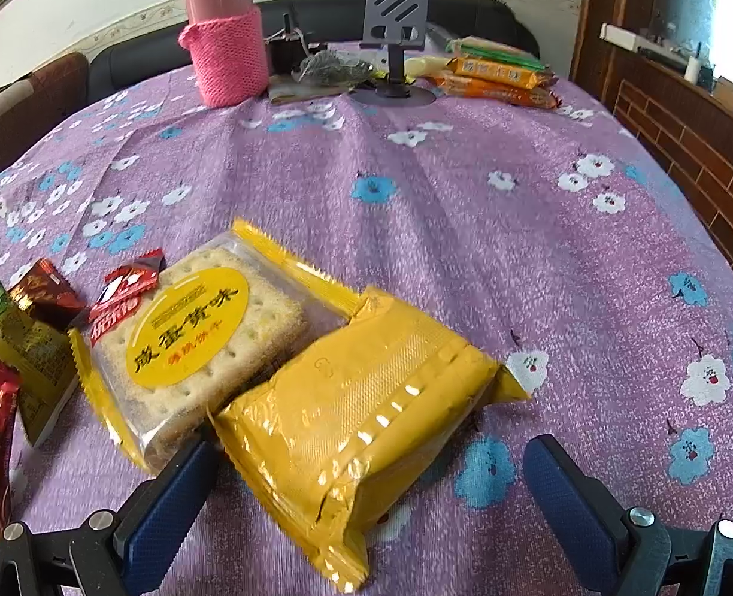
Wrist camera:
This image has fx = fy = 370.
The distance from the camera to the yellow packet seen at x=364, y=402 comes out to 9 centimetres.
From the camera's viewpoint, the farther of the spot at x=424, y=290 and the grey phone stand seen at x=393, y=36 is the grey phone stand seen at x=393, y=36.
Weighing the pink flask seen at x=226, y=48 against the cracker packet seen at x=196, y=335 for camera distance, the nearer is the cracker packet.
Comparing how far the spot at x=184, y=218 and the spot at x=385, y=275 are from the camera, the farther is the spot at x=184, y=218.
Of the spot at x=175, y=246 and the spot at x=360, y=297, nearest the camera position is the spot at x=360, y=297.
